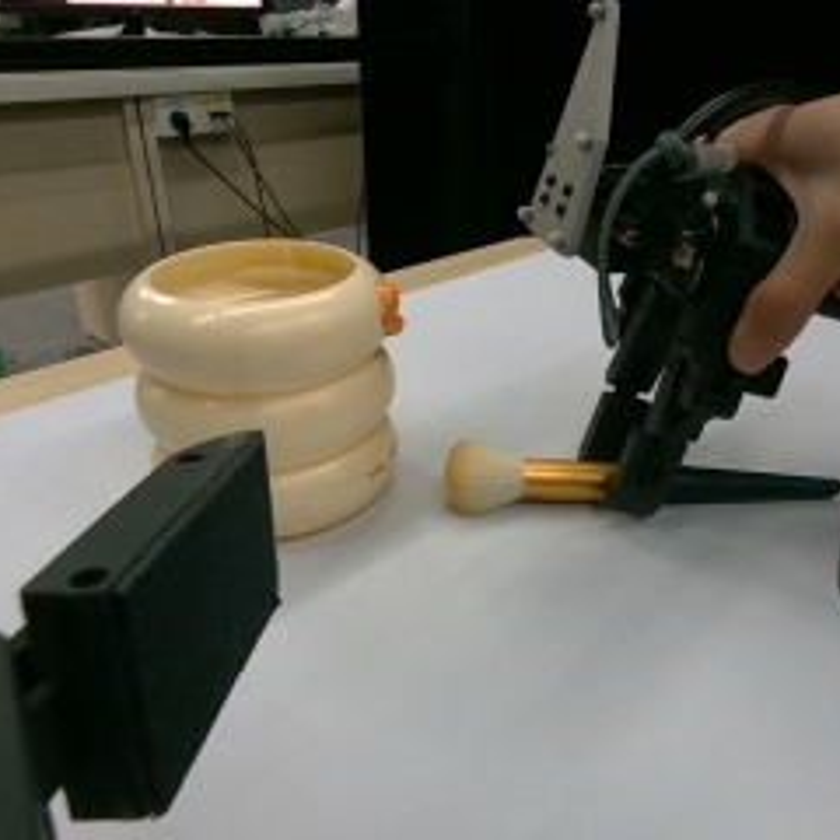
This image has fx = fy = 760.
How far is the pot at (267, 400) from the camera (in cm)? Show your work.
Physical size ≈ 9.6 cm
Opposite edges: (138, 388), (393, 388)
Size in pixels = 393 - 138 = 255 px
Distance = focal length * physical size / size in pixels = 760 * 9.6 / 255 = 28.6 cm
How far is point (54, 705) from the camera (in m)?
0.065
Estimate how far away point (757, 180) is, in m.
0.263
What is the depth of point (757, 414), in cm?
42.4
